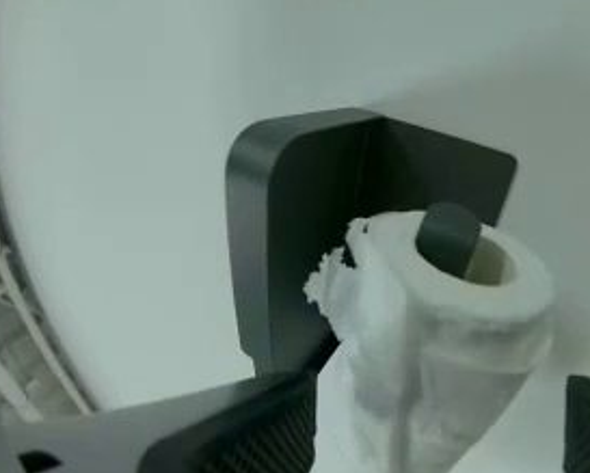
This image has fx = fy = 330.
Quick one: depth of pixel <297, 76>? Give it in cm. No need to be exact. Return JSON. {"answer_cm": 21}
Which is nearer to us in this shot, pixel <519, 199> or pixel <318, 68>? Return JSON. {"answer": "pixel <519, 199>"}
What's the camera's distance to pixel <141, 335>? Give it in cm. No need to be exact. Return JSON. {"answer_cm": 54}
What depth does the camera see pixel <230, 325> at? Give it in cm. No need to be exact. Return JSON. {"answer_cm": 37}
